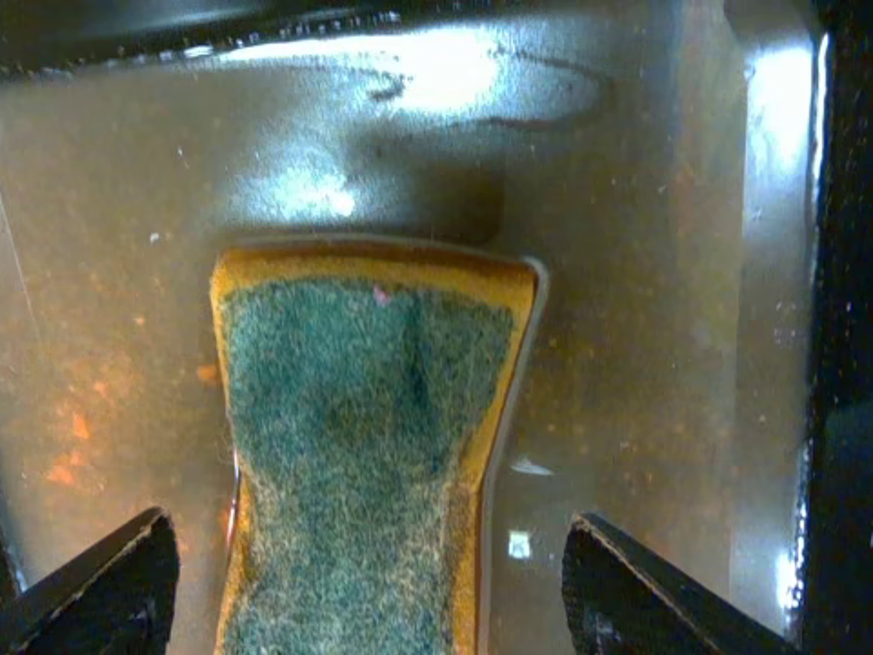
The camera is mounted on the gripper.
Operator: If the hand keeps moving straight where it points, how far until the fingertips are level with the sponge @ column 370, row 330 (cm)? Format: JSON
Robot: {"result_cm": 0.8}
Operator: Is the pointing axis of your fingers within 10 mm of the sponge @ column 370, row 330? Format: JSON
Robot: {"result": false}
